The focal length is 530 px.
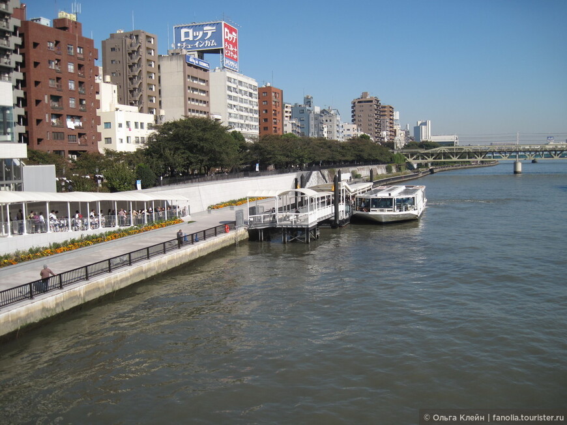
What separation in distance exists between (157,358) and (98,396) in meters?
2.72

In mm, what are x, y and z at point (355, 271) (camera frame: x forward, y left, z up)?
(29344, -4008, -3301)

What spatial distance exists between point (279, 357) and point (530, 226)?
1424 inches

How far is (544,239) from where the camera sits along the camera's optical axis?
3906 cm

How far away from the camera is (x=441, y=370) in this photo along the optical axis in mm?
16094

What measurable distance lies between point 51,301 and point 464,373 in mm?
14873

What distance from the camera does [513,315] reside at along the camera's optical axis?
68.6 feet

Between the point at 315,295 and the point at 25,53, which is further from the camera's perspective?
the point at 25,53

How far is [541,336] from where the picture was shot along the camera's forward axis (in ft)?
61.6

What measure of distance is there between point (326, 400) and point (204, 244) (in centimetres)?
1994

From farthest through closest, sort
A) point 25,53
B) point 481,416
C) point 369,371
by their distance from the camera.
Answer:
point 25,53 > point 369,371 > point 481,416

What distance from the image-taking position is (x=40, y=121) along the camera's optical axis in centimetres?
6084

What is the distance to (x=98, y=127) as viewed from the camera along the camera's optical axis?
3071 inches

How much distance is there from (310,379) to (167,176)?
2001 inches

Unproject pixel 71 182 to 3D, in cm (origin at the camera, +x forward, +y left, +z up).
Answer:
(4425, 1780, 252)

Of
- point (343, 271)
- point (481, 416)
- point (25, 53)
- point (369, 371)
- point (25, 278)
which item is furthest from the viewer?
point (25, 53)

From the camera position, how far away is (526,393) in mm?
14703

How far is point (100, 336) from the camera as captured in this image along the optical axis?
63.3 ft

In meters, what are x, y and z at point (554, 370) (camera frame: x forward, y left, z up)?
(16.05, -8.24, -4.80)

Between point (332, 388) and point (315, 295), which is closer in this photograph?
point (332, 388)

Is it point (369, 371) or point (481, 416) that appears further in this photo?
point (369, 371)

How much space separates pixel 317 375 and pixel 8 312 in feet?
35.1

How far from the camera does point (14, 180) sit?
1340 inches
